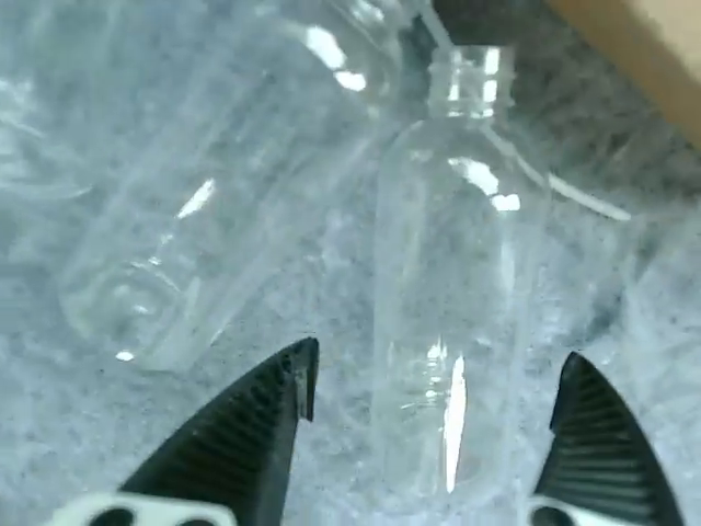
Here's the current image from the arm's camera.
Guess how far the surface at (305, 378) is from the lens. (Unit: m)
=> 0.110
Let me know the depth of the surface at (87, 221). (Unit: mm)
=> 144
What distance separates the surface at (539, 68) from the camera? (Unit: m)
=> 0.128
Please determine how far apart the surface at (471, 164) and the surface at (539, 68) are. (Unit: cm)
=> 2.9
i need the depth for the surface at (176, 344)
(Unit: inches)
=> 6.2
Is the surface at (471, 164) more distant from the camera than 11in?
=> Nope
